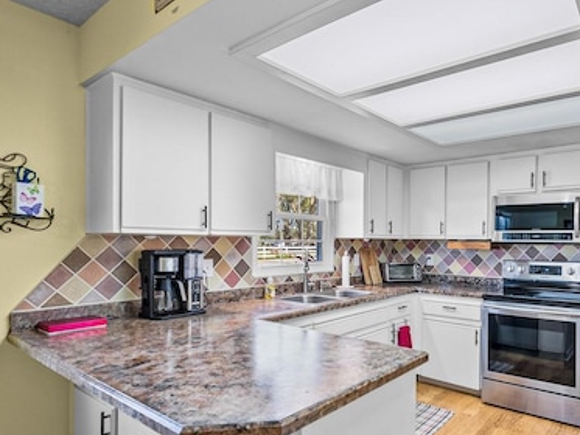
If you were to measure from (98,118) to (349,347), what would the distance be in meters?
1.70

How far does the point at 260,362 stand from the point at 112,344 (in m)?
0.73

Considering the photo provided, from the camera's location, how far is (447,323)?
325cm

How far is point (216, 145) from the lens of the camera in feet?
8.23

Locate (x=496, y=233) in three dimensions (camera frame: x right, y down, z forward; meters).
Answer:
(1.85, 0.14, 3.29)

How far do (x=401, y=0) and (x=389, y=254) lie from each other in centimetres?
321

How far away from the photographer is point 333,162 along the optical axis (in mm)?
3336

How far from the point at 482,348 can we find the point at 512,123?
1.75 metres

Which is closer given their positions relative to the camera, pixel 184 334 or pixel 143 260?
pixel 184 334

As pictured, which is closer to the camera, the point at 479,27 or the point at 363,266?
the point at 479,27

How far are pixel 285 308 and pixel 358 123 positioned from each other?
1.30 meters

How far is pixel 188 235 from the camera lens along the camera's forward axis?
8.17 feet

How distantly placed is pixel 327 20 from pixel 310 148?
1.66 metres

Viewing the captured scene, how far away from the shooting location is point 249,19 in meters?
1.58

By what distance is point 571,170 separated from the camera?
2902 millimetres

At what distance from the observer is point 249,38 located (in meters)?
1.73

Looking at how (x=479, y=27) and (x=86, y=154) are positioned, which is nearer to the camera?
(x=479, y=27)

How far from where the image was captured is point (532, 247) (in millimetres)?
3299

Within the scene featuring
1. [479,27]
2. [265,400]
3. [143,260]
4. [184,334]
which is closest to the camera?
[265,400]

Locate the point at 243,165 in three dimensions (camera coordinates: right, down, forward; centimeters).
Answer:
(-25, -31, 263)

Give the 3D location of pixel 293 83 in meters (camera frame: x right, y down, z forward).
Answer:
(0.04, -0.66, 2.09)

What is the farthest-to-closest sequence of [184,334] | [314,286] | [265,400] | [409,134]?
1. [314,286]
2. [409,134]
3. [184,334]
4. [265,400]

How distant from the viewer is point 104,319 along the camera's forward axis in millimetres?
2148
